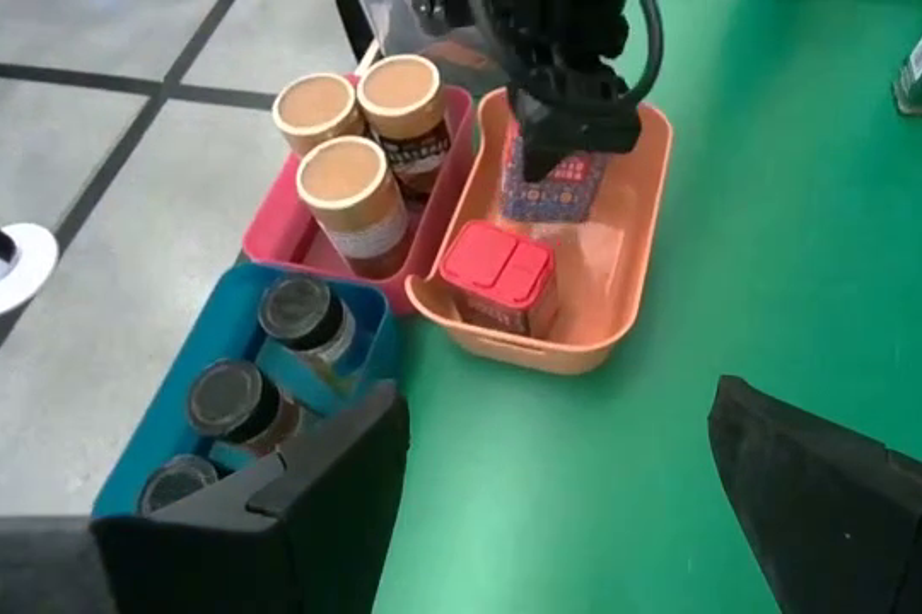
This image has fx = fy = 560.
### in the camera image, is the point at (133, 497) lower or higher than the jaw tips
Lower.

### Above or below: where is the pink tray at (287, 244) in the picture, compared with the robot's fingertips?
Above.

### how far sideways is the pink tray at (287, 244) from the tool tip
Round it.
Left: 19 centimetres.

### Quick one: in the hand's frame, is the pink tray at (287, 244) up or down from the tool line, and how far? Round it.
Down: 4 centimetres.

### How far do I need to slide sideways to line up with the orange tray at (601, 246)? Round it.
Right: 6 centimetres.

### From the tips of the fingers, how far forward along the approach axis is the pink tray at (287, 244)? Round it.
34 centimetres.

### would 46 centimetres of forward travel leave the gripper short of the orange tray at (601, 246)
Nope.

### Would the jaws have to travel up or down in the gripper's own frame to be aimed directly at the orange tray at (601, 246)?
Down.

